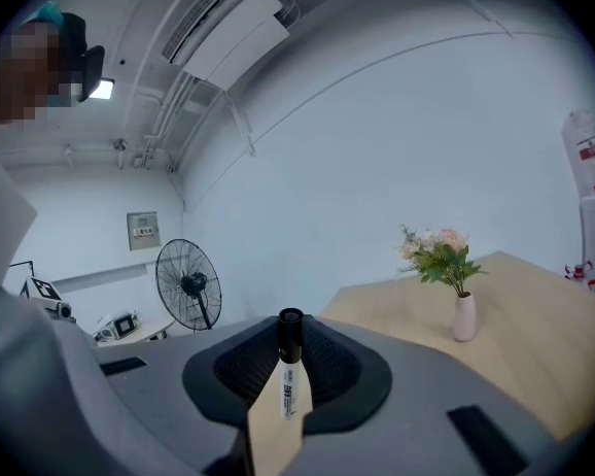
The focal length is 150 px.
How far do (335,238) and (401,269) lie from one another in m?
0.449

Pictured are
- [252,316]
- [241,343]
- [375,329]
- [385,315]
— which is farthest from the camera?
[252,316]

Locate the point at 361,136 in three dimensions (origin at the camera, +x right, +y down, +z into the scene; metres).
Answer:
(0.407, -0.633, 0.836)

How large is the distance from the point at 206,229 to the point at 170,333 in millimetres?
1570

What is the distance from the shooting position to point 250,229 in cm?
140.6

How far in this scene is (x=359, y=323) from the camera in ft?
1.737

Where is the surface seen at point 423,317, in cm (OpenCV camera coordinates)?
(41.9, 26.2, 40.1)

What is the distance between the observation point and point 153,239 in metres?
1.767

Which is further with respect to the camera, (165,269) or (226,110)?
(226,110)

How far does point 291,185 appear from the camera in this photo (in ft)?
3.715

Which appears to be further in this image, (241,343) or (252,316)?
(252,316)

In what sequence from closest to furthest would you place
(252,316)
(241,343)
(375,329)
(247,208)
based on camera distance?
(241,343), (375,329), (247,208), (252,316)

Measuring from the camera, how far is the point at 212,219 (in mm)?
1755

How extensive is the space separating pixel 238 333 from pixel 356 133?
3.713 feet

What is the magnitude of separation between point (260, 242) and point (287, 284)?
1.437ft

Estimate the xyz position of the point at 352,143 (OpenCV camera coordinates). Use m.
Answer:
(0.353, -0.597, 0.873)

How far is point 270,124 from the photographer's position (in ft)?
3.882

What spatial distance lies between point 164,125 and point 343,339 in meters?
2.668

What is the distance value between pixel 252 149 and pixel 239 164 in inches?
8.73

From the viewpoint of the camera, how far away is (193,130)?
1661 mm

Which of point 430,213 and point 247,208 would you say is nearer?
point 430,213

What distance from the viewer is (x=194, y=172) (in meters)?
1.951

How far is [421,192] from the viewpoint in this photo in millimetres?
707
